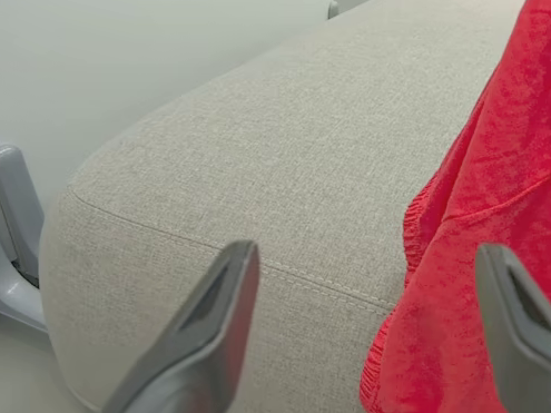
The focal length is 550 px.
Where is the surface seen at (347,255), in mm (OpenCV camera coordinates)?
(52, 34, 378)

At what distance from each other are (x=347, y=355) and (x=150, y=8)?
69.3cm

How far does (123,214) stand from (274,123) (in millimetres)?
156

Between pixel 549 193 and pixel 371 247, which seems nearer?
pixel 549 193

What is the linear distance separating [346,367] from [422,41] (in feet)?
1.598

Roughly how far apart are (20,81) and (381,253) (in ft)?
1.792

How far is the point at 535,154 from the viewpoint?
0.664ft

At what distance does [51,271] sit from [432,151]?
13.44 inches

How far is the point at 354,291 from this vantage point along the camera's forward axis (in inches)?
14.33

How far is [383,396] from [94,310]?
28.0 cm

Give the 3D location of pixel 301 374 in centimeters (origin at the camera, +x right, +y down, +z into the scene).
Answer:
(1.9, 11.7, 37.4)

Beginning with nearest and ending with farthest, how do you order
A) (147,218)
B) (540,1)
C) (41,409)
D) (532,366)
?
1. (532,366)
2. (540,1)
3. (147,218)
4. (41,409)

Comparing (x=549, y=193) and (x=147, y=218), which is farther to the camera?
(x=147, y=218)

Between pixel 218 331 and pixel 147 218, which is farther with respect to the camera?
pixel 147 218

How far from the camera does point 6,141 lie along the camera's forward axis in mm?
722

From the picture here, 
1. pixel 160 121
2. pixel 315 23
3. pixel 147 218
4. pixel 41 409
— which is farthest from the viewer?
pixel 315 23

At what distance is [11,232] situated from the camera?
2.473ft

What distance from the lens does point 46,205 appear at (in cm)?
79.9

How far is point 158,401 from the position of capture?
0.070 m

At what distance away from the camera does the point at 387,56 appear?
0.646m

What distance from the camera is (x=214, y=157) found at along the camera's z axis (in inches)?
18.35

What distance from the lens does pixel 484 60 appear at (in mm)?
641

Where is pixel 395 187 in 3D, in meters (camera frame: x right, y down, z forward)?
(0.095, -0.015, 0.419)
